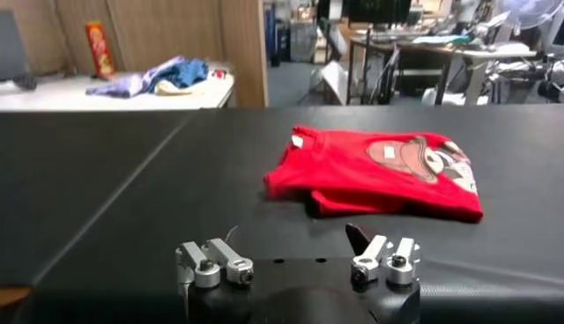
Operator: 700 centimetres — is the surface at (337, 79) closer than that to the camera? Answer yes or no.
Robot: Yes
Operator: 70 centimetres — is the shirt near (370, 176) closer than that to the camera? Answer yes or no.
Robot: Yes
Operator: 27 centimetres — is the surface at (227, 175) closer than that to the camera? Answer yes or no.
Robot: No
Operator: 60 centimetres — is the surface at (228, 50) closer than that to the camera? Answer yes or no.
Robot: No
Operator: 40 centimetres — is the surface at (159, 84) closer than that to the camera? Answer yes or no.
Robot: No
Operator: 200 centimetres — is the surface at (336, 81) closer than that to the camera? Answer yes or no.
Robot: No
